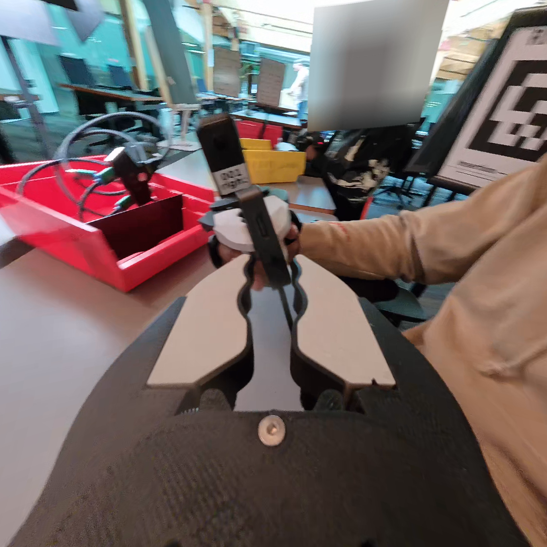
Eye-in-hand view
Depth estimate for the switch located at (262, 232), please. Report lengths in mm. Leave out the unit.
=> 128
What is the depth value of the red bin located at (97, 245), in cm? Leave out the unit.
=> 26.8
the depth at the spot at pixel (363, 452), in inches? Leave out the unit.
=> 1.8
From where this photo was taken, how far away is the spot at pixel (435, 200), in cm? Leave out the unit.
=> 363.5
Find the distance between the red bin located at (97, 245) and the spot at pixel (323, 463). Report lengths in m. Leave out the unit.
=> 0.318
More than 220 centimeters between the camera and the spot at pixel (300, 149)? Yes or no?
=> No
